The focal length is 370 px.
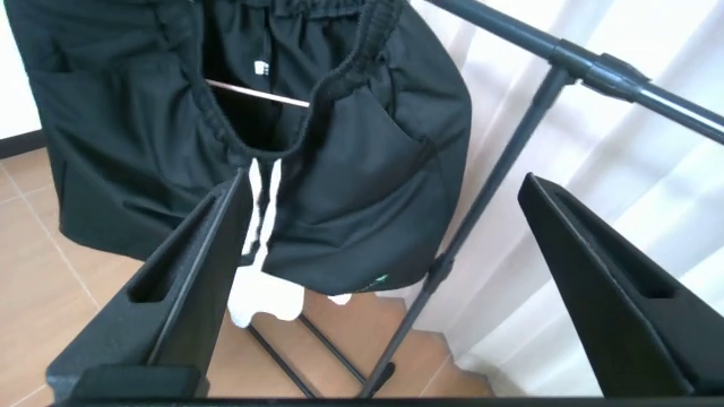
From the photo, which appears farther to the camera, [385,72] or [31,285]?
[31,285]

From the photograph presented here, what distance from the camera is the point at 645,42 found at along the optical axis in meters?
0.656

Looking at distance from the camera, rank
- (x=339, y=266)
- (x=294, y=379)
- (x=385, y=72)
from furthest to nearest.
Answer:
(x=294, y=379), (x=339, y=266), (x=385, y=72)

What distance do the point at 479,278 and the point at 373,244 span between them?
812mm

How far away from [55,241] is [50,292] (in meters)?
0.225

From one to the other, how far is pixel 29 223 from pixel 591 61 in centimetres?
183.3

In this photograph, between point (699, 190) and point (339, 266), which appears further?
point (699, 190)

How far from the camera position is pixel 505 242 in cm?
105.3

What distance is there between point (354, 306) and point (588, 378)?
816 millimetres

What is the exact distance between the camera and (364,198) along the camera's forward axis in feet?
1.442

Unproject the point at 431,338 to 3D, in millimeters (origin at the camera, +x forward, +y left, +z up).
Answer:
(1454, -283, -539)

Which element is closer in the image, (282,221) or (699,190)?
(282,221)

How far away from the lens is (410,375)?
132.6 centimetres

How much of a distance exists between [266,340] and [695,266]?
123.1 centimetres

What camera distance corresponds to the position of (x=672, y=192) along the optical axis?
718mm

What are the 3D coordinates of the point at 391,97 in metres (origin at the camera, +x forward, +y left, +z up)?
(0.403, -0.035, 0.116)

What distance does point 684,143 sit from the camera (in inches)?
26.52

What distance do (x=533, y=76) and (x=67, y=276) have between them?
1604 millimetres

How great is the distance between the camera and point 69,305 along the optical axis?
122.5 centimetres

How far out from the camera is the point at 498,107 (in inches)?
35.05

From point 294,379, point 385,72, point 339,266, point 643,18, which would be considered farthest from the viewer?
point 294,379

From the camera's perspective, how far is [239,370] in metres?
1.214

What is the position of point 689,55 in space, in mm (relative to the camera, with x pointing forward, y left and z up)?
(626, -567, 253)
